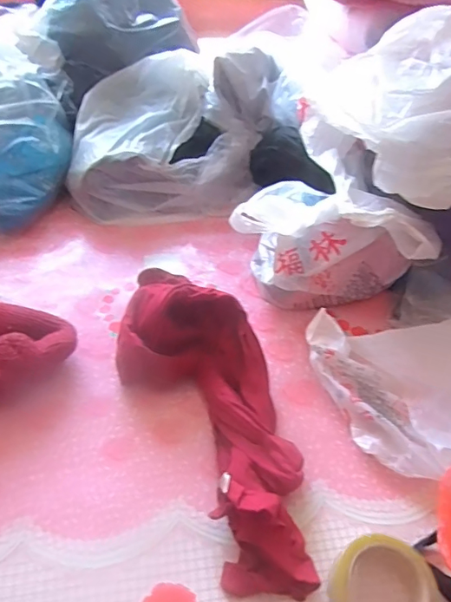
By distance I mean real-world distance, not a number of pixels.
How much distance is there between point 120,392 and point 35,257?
328 mm

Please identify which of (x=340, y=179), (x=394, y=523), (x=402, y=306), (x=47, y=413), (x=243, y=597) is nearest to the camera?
(x=243, y=597)

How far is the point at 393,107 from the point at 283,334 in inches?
14.17

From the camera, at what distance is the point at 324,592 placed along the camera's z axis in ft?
1.663

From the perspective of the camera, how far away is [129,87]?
95.8cm

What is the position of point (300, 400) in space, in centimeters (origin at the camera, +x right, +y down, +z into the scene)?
(10.5, 13.9, 67.4)

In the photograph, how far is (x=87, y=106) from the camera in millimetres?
948

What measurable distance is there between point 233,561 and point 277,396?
21.9cm

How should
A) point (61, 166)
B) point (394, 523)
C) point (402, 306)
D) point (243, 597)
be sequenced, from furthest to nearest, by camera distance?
point (61, 166)
point (402, 306)
point (394, 523)
point (243, 597)

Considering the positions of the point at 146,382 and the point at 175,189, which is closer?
the point at 146,382

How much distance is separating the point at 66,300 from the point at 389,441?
52.1 centimetres

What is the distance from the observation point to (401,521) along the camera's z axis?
0.566 m

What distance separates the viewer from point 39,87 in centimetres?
89.1

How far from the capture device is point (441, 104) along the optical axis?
0.647 meters

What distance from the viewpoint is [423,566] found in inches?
19.18

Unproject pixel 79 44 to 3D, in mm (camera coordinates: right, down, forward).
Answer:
(-294, -515, 968)

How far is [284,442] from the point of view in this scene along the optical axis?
577 millimetres

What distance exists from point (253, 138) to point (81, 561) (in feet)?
2.532

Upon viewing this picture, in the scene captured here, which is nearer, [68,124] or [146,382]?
[146,382]

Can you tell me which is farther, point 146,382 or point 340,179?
point 340,179

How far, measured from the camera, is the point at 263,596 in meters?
0.505

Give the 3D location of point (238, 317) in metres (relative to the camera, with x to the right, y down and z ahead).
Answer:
(0.018, 0.022, 0.655)

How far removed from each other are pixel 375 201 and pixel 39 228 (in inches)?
23.36
